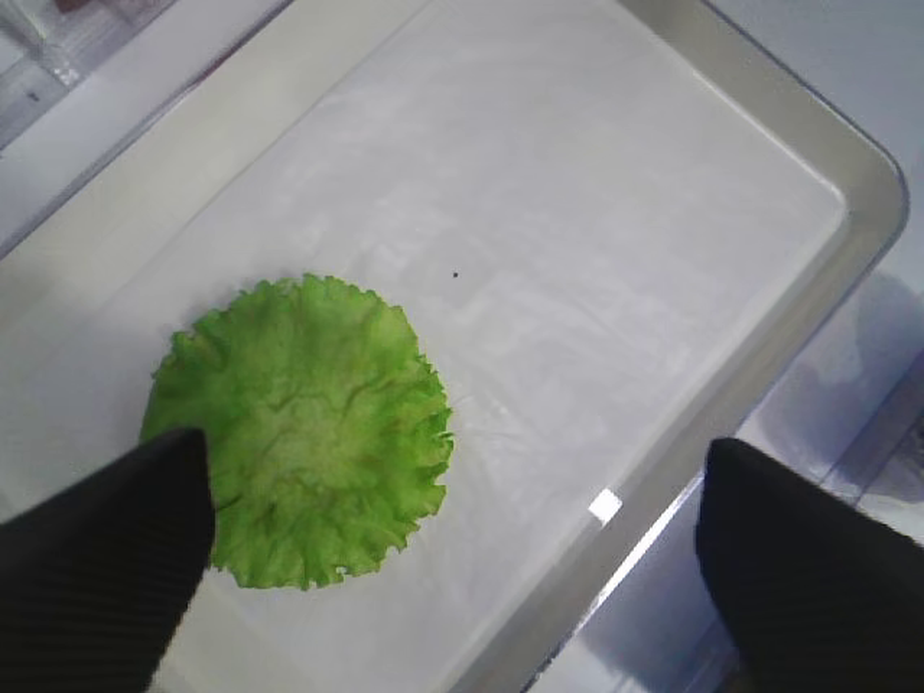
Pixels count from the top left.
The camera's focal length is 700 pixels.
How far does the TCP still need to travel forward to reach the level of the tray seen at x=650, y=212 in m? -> 0.203 metres
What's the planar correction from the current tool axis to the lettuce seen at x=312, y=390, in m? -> 0.057 metres left, then 0.055 metres down
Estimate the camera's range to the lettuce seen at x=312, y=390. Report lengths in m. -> 0.270 metres
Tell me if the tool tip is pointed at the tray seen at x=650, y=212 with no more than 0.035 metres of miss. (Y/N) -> N
